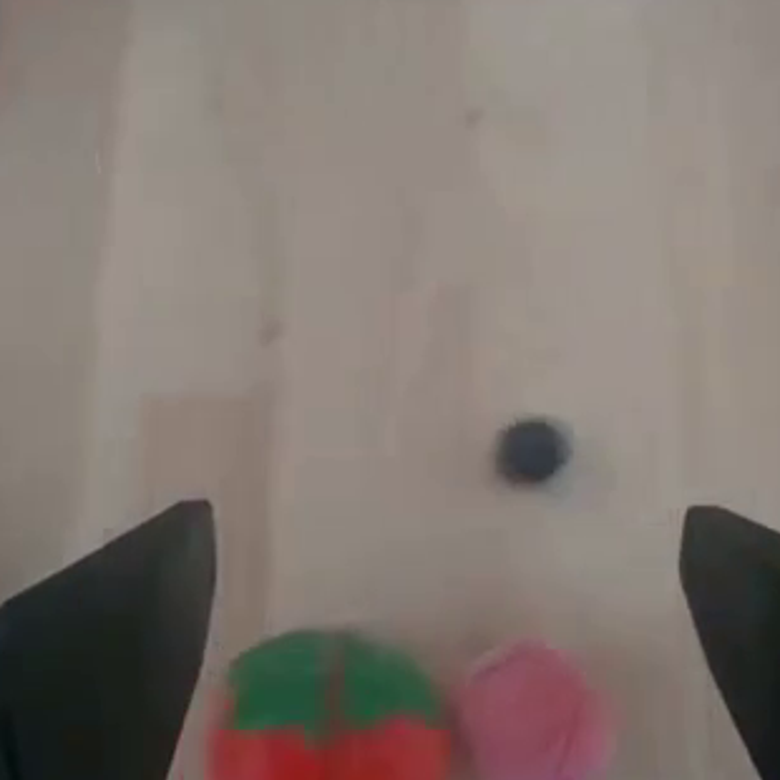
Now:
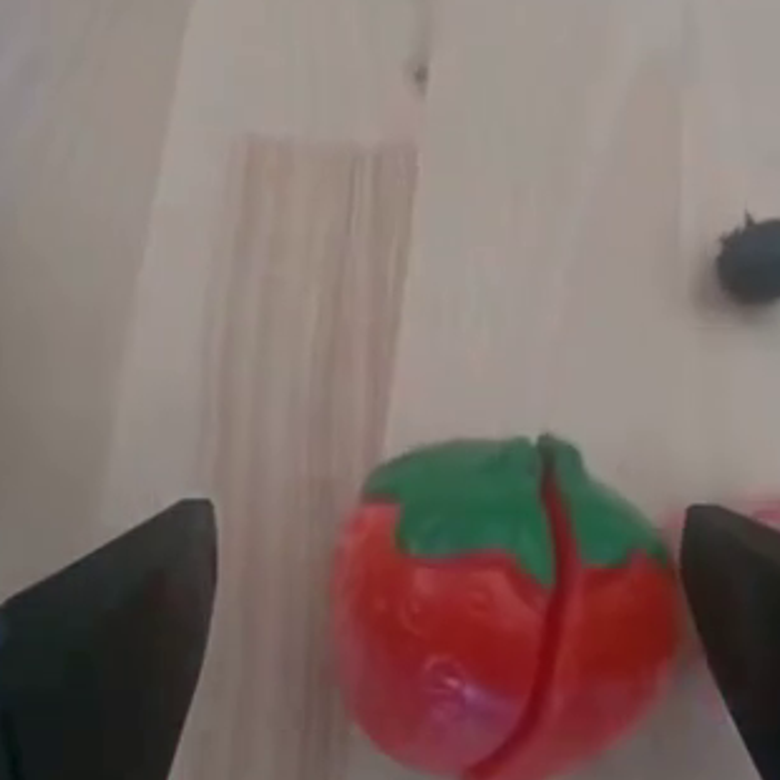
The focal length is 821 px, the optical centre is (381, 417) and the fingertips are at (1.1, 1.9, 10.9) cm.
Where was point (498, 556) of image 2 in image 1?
[292, 727]
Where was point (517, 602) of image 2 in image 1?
[305, 758]
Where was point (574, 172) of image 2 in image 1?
[391, 394]
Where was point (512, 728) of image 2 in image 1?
out of view
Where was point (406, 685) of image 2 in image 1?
out of view
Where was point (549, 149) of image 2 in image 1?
[372, 379]
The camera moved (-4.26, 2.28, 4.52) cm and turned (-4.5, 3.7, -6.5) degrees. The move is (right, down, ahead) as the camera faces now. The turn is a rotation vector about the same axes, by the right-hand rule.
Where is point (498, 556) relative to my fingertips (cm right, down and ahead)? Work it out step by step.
Match in image 1: (292, 727)
Lens distortion: small
Corrected for the turn = (292, 727) rotated by (4.5, -3.7, 6.5) degrees = (210, 643)
Parallax in x = 210 - 498 = -288 px
Pixels from centre = 210 - 381 = -171 px
Depth = (focal length · move right - pixels from centre · move ahead) / parallax = (821 · (-4.26) - (-171) · 4.52) / (-288) = (-3497.46 - (-772.92)) / (-288) = -2724.54 / (-288) = 9.5 cm
Right of the camera = (x - centre x) · depth / focal length = (498 - 381) · 9.5 / 821 = 1.4 cm
Down from the camera = (y - centre y) · depth / focal length = (556 - 417) · 9.5 / 821 = 1.6 cm
From the fingertips = (right, down, depth) - fingertips = (1.4, 1.6, 9.5) - (1.1, 1.9, 10.9) = (0.3, -0.3, -1.4) cm
Between the fingers? yes
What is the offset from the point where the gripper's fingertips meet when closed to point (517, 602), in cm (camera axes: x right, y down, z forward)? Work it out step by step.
Match in image 1: (305, 758)
Lens distortion: small
Corrected for the turn = (305, 758) rotated by (4.5, -3.7, 6.5) degrees = (220, 674)
Parallax in x = 220 - 517 = -297 px
Pixels from centre = 220 - 381 = -161 px
Depth = (focal length · move right - pixels from centre · move ahead) / parallax = (821 · (-4.26) - (-161) · 4.52) / (-297) = (-3497.46 - (-727.72)) / (-297) = -2769.74 / (-297) = 9.3 cm
Right of the camera = (x - centre x) · depth / focal length = (517 - 381) · 9.3 / 821 = 1.5 cm
Down from the camera = (y - centre y) · depth / focal length = (602 - 417) · 9.3 / 821 = 2.1 cm
From the fingertips = (right, down, depth) - fingertips = (1.5, 2.1, 9.3) - (1.1, 1.9, 10.9) = (0.4, 0.2, -1.6) cm
Between the fingers? yes
